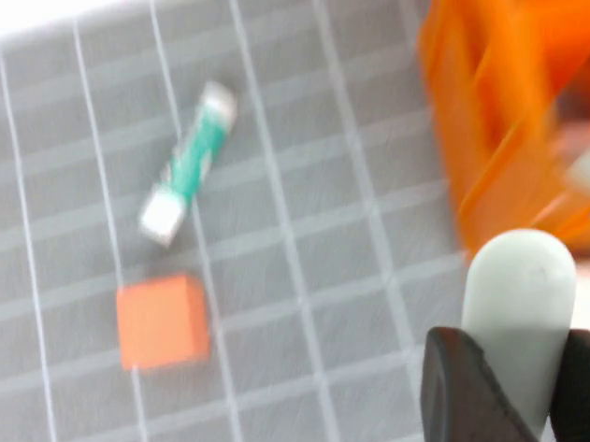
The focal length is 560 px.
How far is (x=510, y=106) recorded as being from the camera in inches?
9.09

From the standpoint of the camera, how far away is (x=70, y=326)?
0.325m

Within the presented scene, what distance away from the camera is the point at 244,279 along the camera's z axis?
1.065 ft

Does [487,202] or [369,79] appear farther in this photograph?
[369,79]

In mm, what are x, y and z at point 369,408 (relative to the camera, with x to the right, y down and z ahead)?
(40, 101, 302)

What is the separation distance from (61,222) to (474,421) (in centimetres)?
31.2

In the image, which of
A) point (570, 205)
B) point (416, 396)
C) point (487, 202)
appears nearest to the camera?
point (570, 205)

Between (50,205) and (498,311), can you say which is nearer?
(498,311)

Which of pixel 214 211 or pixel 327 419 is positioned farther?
pixel 214 211

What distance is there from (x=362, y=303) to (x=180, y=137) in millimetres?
149

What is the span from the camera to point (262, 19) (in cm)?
36.1

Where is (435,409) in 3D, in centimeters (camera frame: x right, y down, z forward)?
(2.4, 3.3, 9.8)

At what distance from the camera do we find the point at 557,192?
204 mm

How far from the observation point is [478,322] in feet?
0.394

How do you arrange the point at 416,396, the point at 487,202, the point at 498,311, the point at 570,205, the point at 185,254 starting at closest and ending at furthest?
1. the point at 498,311
2. the point at 570,205
3. the point at 487,202
4. the point at 416,396
5. the point at 185,254

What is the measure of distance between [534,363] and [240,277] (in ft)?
0.736

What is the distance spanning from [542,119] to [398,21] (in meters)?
0.171

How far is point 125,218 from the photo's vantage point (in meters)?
0.339

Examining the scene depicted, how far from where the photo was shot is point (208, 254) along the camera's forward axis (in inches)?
12.98

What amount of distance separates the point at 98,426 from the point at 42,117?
0.191m

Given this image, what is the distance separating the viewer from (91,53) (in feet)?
1.202

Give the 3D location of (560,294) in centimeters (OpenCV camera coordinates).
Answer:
(5.5, 1.5, 11.8)

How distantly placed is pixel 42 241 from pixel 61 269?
0.071ft
